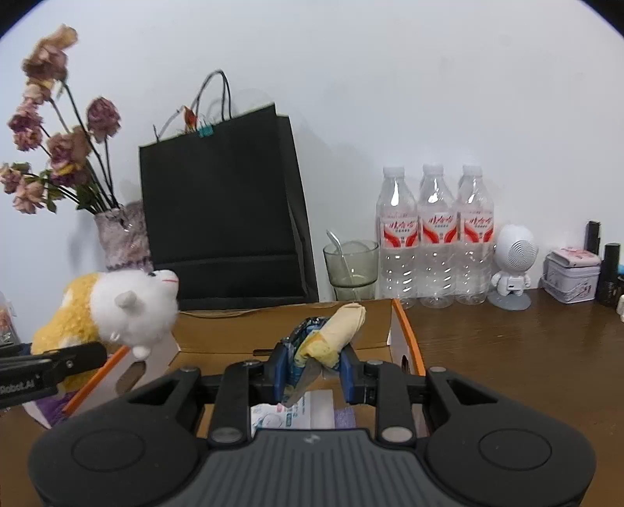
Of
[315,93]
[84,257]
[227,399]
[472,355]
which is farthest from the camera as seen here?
[84,257]

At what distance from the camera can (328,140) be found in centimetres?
43.2

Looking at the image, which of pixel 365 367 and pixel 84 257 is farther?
pixel 84 257

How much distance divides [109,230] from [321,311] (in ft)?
1.311

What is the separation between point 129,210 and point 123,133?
0.222 metres

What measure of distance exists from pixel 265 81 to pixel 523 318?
0.576 metres

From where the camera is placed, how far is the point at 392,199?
412 millimetres

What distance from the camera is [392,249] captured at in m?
0.426

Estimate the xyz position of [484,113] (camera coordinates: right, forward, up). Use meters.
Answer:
(0.287, 0.361, 0.279)

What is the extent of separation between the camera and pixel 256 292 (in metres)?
0.422

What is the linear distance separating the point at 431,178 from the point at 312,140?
20.0cm

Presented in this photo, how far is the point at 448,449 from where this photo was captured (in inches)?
1.89

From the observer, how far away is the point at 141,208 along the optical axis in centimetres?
44.7

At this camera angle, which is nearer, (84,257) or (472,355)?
(472,355)

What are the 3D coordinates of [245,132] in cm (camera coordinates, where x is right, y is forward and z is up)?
(-9.0, 34.5, 19.8)

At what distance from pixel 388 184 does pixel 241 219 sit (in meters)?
0.224

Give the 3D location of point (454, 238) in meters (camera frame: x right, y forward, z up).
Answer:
(0.216, 0.402, 0.065)

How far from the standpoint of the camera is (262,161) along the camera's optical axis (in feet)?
1.149

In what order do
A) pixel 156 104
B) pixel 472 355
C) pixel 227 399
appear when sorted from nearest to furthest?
1. pixel 227 399
2. pixel 472 355
3. pixel 156 104

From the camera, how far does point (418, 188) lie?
428 mm

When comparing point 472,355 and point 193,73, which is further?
point 193,73

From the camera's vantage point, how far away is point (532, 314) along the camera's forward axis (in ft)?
1.218

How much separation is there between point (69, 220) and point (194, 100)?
0.523m
